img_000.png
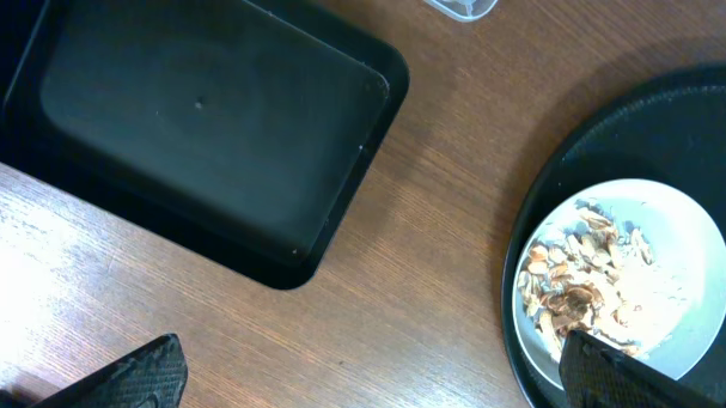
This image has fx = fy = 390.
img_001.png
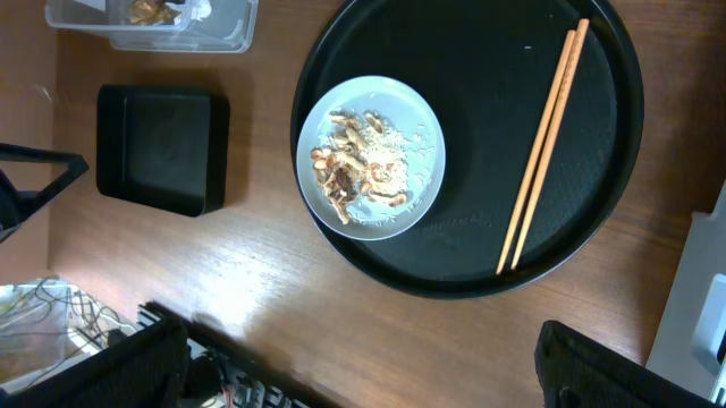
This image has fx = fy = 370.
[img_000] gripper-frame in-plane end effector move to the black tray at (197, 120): left 0.136 m, up 0.009 m
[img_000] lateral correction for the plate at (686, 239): right
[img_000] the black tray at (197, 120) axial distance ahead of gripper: 0.224 m
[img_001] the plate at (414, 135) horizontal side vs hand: right
